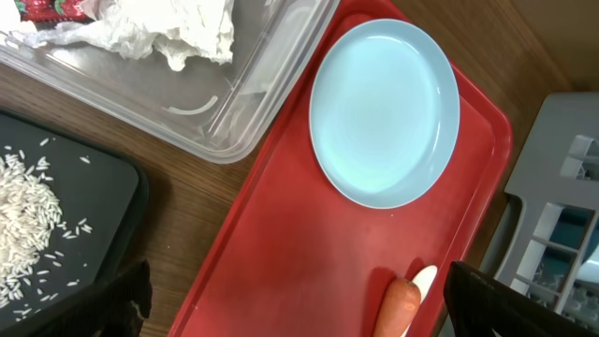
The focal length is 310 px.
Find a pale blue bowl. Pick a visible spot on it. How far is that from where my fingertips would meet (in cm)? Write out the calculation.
Where the fingertips would meet: at (297, 276), depth ≈ 9.5 cm
Pale blue bowl: at (386, 98), depth ≈ 31.7 cm
Forward = object depth - fingertip depth = 31.7 - 9.5 = 22.2 cm
Right of the fingertips ≈ 9.1 cm
Down from the fingertips ≈ -10.7 cm
Distance = √(forward² + right² + down²) = √(22.2² + 9.1² + (-10.7)²) = 26.3 cm
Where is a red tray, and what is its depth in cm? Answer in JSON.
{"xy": [311, 252], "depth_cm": 30.7}
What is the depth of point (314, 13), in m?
0.17
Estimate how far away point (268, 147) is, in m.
0.27
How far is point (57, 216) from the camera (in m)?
0.22
